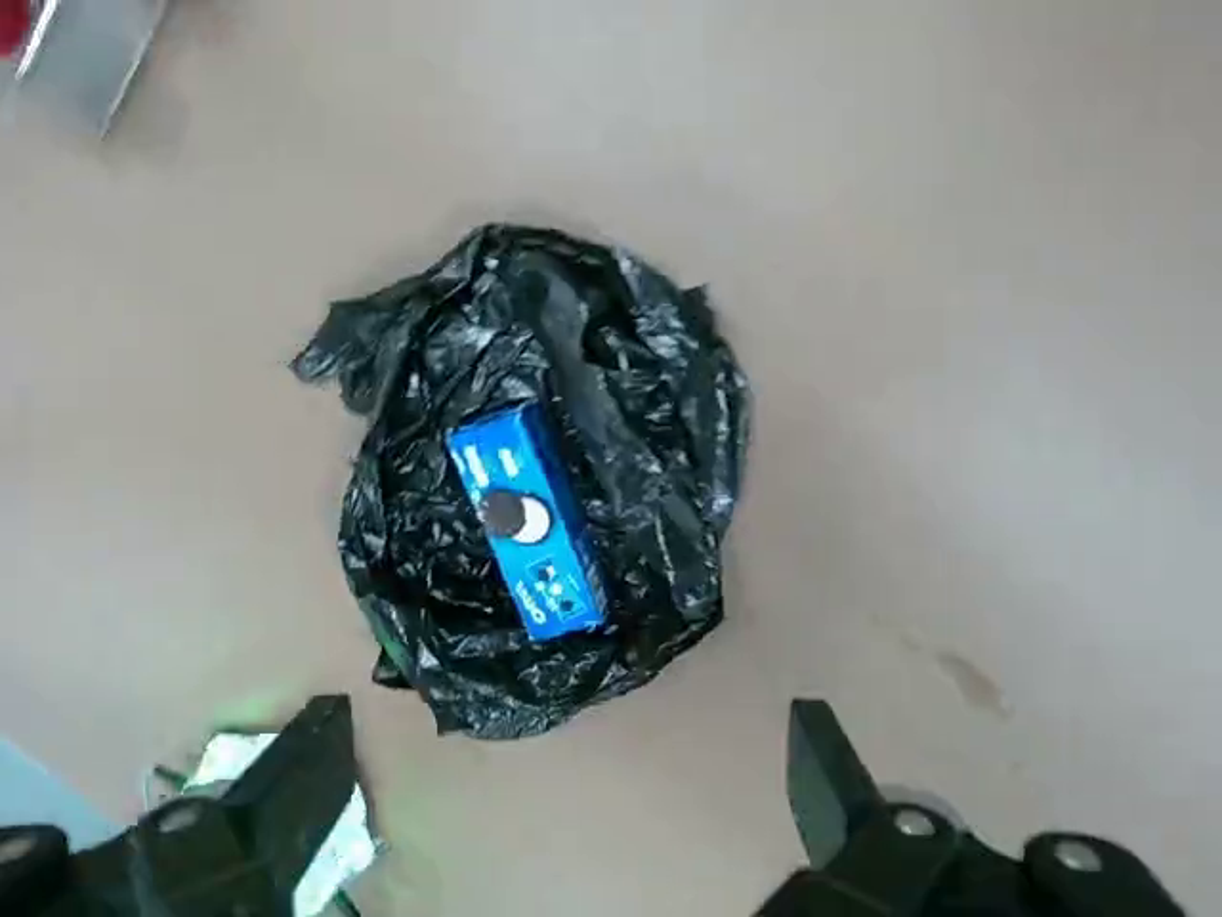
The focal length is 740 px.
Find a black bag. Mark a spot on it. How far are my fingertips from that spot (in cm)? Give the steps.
Where the fingertips would meet: pixel (575, 709), depth ≈ 15.6 cm
Black bag: pixel (554, 319), depth ≈ 48.7 cm
Ahead = object depth − fingertip depth = 48.7 − 15.6 = 33.1 cm
Right of the fingertips ≈ -3.1 cm
Down from the fingertips ≈ -14.8 cm
Total distance = √(ahead² + right² + down²) = √(33.1² + (-3.1)² + (-14.8)²) = 36.4 cm
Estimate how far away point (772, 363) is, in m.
0.547
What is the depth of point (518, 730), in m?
0.595
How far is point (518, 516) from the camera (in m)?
0.548
